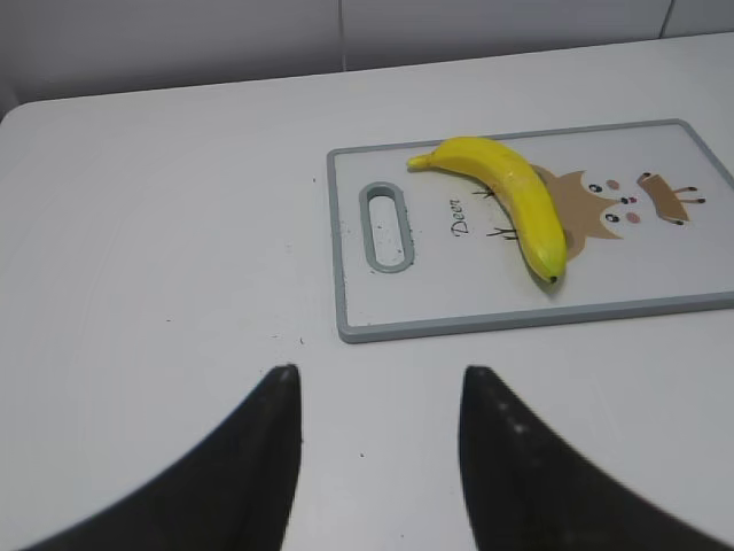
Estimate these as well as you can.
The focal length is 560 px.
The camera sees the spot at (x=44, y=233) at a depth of 507 millimetres.
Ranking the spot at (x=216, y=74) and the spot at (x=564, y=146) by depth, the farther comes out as the spot at (x=216, y=74).
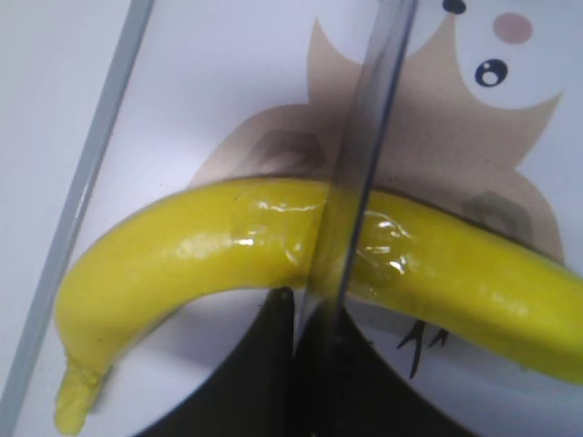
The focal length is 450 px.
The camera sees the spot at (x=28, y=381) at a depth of 166 millimetres.
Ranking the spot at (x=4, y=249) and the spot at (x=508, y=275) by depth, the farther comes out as the spot at (x=4, y=249).
